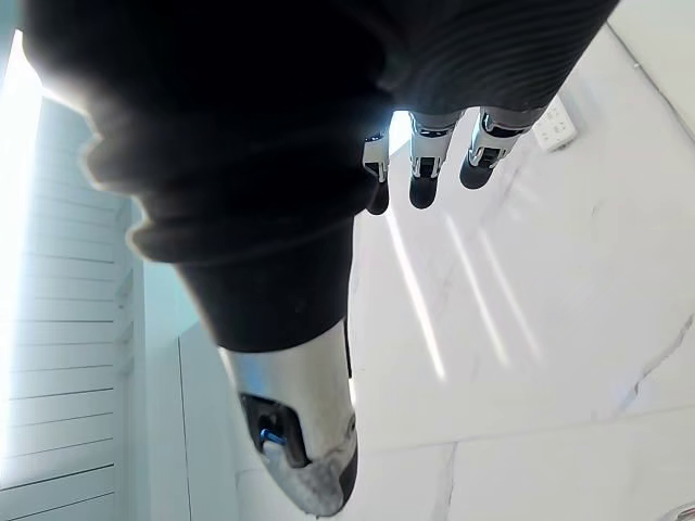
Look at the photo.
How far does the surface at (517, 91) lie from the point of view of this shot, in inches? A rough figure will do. About 3 inches.
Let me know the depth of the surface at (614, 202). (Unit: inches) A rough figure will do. Somewhere near 22 inches.
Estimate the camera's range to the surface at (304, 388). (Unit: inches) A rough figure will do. Maybe 3 inches.
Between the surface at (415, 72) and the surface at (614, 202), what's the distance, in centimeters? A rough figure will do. I get 66 centimeters.
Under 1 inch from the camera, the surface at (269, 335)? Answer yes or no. No.
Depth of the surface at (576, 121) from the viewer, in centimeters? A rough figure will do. I'd say 60 centimeters.
